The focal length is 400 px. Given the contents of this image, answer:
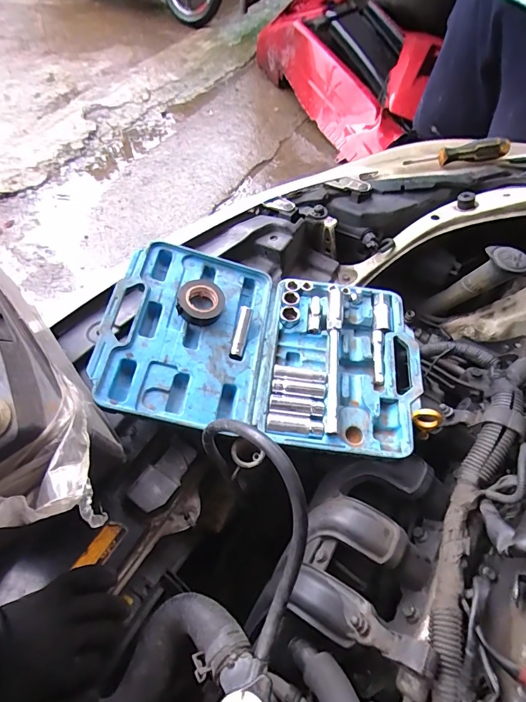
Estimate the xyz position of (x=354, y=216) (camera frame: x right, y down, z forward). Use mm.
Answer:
(144, -211, 630)

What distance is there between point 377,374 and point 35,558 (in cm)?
43.1

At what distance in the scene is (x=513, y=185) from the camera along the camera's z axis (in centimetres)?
58.3

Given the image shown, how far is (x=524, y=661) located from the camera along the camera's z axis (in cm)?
35.0

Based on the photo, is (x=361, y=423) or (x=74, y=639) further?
(x=361, y=423)

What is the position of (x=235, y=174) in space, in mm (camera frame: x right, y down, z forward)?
(-124, -795, 1814)

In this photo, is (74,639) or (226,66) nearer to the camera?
(74,639)

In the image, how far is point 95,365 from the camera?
1.458 ft

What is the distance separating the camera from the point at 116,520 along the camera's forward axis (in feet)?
1.46

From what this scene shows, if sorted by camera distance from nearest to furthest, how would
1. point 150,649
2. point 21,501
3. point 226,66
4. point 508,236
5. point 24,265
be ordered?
1. point 21,501
2. point 150,649
3. point 508,236
4. point 24,265
5. point 226,66

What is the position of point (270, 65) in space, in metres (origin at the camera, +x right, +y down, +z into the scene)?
(0.043, -1.546, 2.176)

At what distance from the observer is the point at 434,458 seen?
56.1cm

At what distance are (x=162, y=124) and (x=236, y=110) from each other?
0.41 meters

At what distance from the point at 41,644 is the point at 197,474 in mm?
207

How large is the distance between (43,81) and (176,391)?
96.03 inches

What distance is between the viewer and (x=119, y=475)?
1.539ft

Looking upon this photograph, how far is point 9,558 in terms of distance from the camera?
1.346ft

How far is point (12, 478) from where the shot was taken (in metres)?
0.28

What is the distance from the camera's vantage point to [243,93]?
2.22 meters

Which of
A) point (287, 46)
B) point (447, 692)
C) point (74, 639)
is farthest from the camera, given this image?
point (287, 46)

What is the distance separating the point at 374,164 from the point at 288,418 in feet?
1.51

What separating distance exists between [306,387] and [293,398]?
22 mm

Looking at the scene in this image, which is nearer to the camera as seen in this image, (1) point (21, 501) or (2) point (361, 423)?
(1) point (21, 501)
